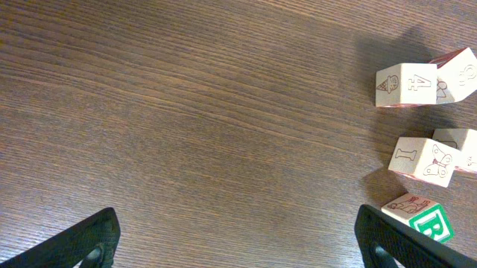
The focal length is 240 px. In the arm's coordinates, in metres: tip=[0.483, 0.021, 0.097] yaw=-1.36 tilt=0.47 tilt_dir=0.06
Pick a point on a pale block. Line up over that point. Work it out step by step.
Pale block: at (406, 81)
Spot straight below the gripper: (228, 177)
Gap right in the picture: about 0.131 m
Gap up in the picture: about 0.075 m
Picture right, in the arm's axes = (cos(yaw), sin(yaw)) = (cos(-1.36), sin(-1.36)) = (0.209, -0.978)
Picture up, in the arm's axes = (-sin(yaw), cos(yaw)) = (0.978, 0.209)
Move = gap right * picture right + gap up * picture up = 0.131 * (0.209, -0.978) + 0.075 * (0.978, 0.209) = (0.101, -0.112) m
Goal = tip + move = (0.483, 0.021) + (0.101, -0.112) = (0.584, -0.091) m
Length of the move = sqrt(0.101^2 + (-0.112)^2) = 0.151 m
Lined up to begin with (within 0.02 m)? 0.151 >= 0.02, so no
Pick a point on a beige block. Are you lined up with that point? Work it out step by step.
Beige block: at (422, 160)
Spot straight below the gripper: (228, 177)
Gap right in the picture: about 0.146 m
Gap up in the picture: about 0.017 m
Picture right, in the arm's axes = (cos(yaw), sin(yaw)) = (cos(-1.36), sin(-1.36)) = (0.209, -0.978)
Picture up, in the arm's axes = (-sin(yaw), cos(yaw)) = (0.978, 0.209)
Move = gap right * picture right + gap up * picture up = 0.146 * (0.209, -0.978) + 0.017 * (0.978, 0.209) = (0.047, -0.139) m
Goal = tip + move = (0.483, 0.021) + (0.047, -0.139) = (0.530, -0.118) m
Length of the move = sqrt(0.047^2 + (-0.139)^2) = 0.147 m
Lined up (within 0.02 m)? 0.147 >= 0.02, so no
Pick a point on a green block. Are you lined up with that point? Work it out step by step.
Green block: at (429, 222)
Spot straight below the gripper: (228, 177)
Gap right in the picture: about 0.152 m
Gap up in the picture: about -0.030 m
Picture right, in the arm's axes = (cos(yaw), sin(yaw)) = (cos(-1.36), sin(-1.36)) = (0.209, -0.978)
Picture up, in the arm's axes = (-sin(yaw), cos(yaw)) = (0.978, 0.209)
Move = gap right * picture right + gap up * picture up = 0.152 * (0.209, -0.978) + (-0.030) * (0.978, 0.209) = (0.002, -0.155) m
Goal = tip + move = (0.483, 0.021) + (0.002, -0.155) = (0.485, -0.134) m
Length of the move = sqrt(0.002^2 + (-0.155)^2) = 0.155 m
Lined up (within 0.02 m)? 0.155 >= 0.02, so no
